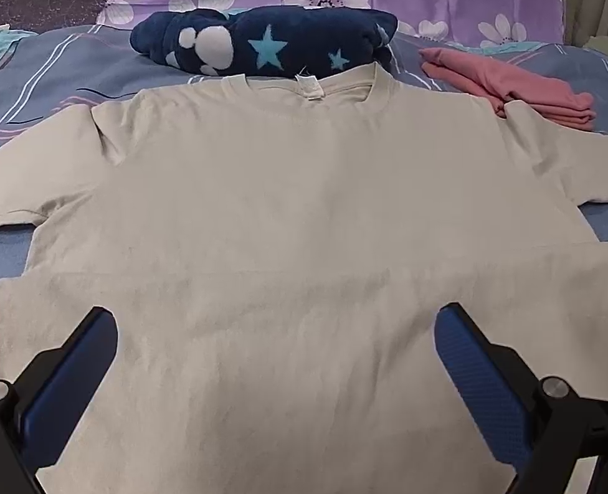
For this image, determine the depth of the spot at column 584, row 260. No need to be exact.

24 cm.

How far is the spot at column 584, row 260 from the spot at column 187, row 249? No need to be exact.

29 cm.

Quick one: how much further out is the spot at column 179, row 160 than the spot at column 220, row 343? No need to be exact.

11 cm.

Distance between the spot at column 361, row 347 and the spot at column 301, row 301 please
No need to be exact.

4 cm.

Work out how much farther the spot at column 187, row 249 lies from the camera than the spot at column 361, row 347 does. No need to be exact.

4 cm.

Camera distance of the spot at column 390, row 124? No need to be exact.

37 cm.

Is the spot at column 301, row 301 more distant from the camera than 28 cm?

No.

